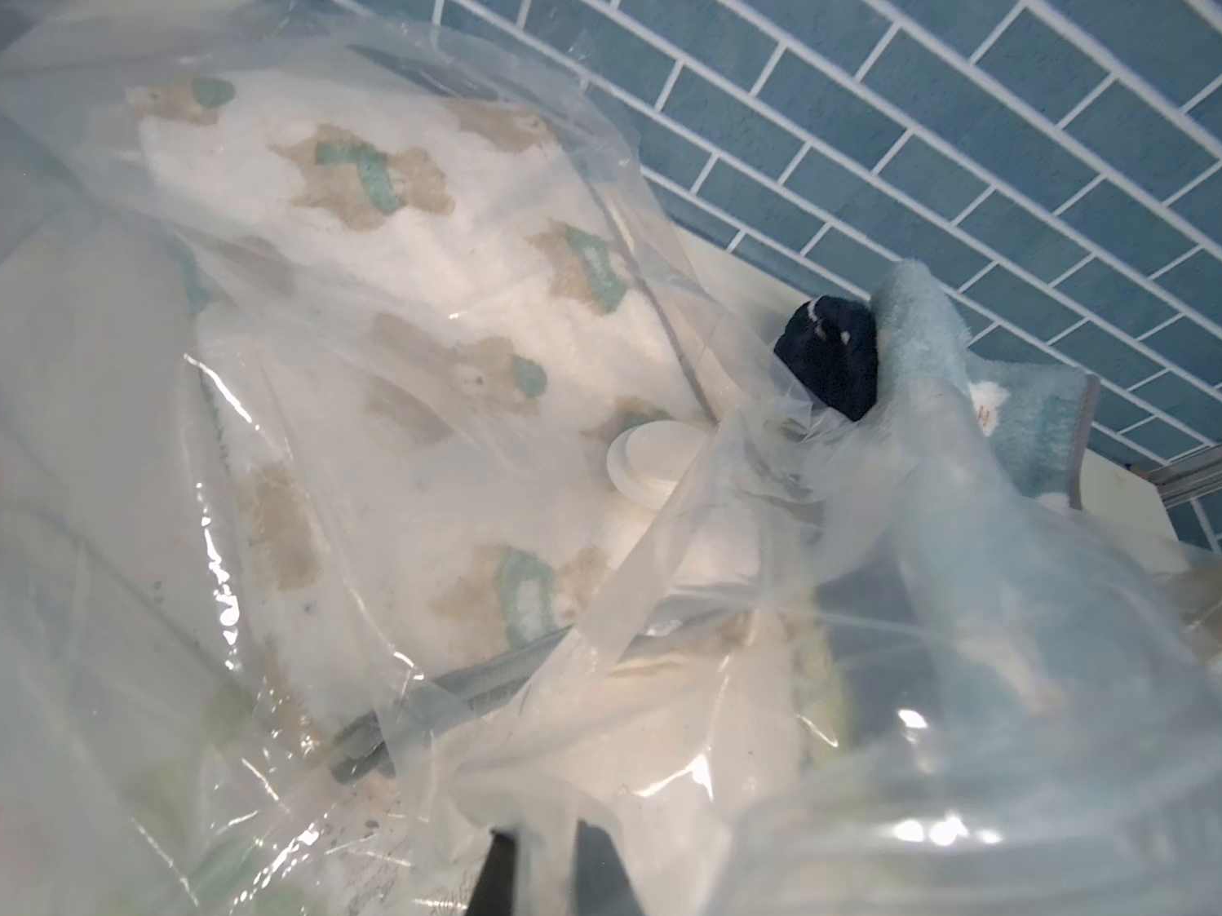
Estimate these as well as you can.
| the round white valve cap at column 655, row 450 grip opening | 1.4 inches |
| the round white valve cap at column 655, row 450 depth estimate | 10.6 inches |
